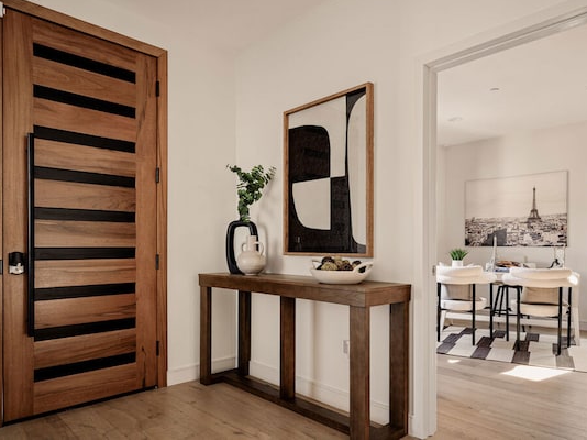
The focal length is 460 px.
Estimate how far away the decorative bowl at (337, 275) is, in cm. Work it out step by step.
Opposite edges: (312, 276), (372, 269)
True size ≈ 33.8 cm
Size in the image = √((372 − 312)² + (276 − 269)²) = 60 px
Depth = focal length × true size / size in the image = 460 × 33.8 / 60 = 259.1 cm
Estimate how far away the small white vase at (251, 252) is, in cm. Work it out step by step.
Opposite edges: (250, 234), (250, 275)
True size ≈ 29.1 cm
Size in the image = 275 − 234 = 41 px
Depth = focal length × true size / size in the image = 460 × 29.1 / 41 = 326.5 cm
